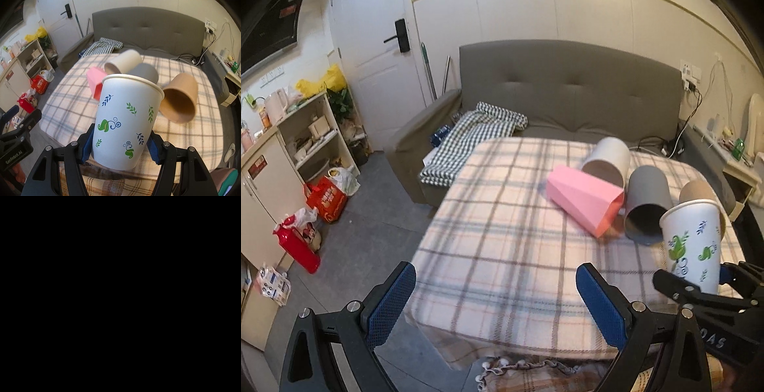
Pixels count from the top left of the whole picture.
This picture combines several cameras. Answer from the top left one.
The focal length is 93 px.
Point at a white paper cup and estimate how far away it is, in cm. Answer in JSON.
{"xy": [126, 120], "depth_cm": 7.3}
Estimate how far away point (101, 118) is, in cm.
8.2
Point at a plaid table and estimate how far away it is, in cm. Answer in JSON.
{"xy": [68, 102], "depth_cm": 24.5}
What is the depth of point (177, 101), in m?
0.204
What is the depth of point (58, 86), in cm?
29.8
